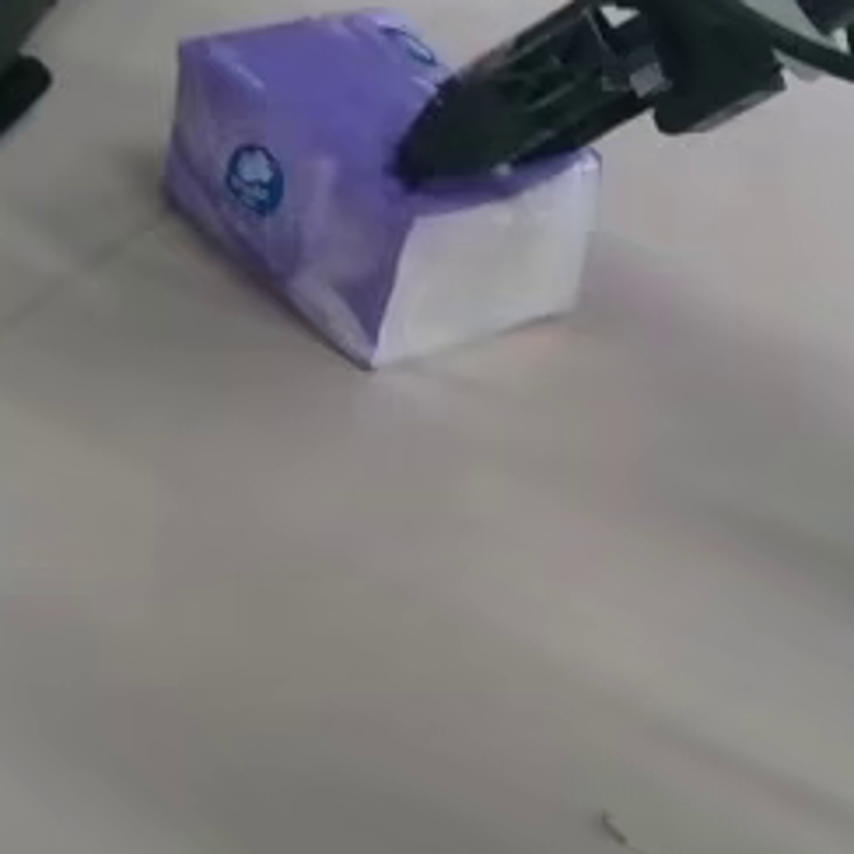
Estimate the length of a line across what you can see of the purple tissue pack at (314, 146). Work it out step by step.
Actual size ≈ 13.6 cm
Edge pixels: (182, 54), (553, 313)
Apparent size = √((553 − 182)² + (313 − 54)²) = 452 px
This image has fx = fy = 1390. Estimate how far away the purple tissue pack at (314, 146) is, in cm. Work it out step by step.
Distance = focal length × actual size / apparent size = 1390 × 13.6 / 452 = 41.8 cm
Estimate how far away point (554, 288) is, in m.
0.42
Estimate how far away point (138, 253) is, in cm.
42.8
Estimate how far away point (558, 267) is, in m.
0.42
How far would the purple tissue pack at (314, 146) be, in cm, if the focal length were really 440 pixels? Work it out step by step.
Distance = focal length × actual size / apparent size = 440 × 13.6 / 452 = 13.2 cm
